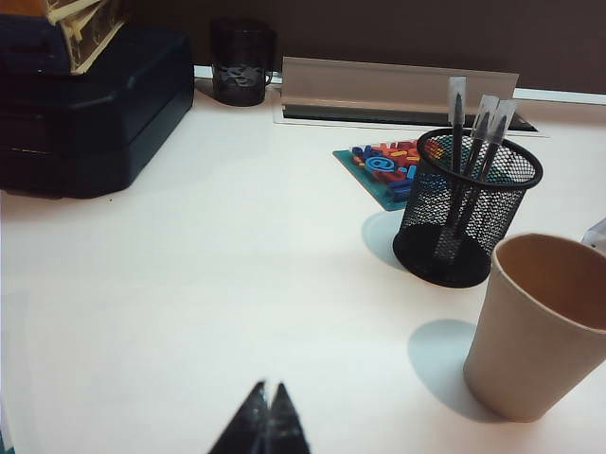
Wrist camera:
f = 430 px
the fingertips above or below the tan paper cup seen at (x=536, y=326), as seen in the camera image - Below.
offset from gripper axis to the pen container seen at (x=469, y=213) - 119 mm to the right, 59 mm down.
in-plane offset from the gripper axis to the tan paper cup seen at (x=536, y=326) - 116 mm to the right, 63 mm down.
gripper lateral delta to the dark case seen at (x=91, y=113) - 173 mm to the left.
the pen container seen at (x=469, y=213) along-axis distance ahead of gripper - 208 mm.
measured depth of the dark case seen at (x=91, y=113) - 353 mm.
